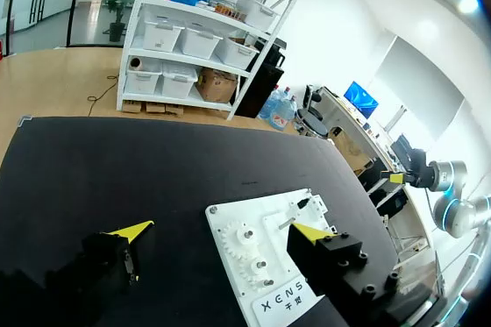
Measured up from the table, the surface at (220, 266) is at 0.0 cm.
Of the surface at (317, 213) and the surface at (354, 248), the surface at (354, 248) is higher.
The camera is 26.5 cm above the table.
